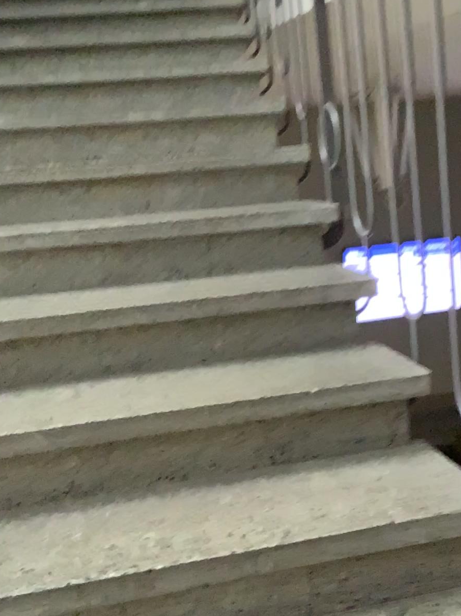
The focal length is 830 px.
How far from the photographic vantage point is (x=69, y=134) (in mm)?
2576

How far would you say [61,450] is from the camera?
160cm

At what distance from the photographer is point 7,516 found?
1.56 m

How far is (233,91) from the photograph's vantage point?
2912mm

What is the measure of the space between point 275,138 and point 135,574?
1.64m

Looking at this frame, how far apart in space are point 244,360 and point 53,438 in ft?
1.62

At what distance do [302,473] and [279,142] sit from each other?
1282mm

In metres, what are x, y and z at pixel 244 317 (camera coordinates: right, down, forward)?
(0.03, 0.02, 1.93)

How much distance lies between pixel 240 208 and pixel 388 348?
0.59 m

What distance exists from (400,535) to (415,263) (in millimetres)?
584

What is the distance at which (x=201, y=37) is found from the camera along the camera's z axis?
328 centimetres

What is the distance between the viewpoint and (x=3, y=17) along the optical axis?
3.47 metres

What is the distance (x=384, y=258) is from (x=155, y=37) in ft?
6.19

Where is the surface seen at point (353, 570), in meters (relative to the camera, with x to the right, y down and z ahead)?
(0.21, 0.45, 1.43)

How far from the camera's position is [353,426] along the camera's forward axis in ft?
5.59

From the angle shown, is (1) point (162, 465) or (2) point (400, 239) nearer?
(1) point (162, 465)

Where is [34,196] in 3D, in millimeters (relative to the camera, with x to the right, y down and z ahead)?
(-560, -318, 2399)

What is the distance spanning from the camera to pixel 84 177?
2.39m

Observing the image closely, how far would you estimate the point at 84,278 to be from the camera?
6.96ft
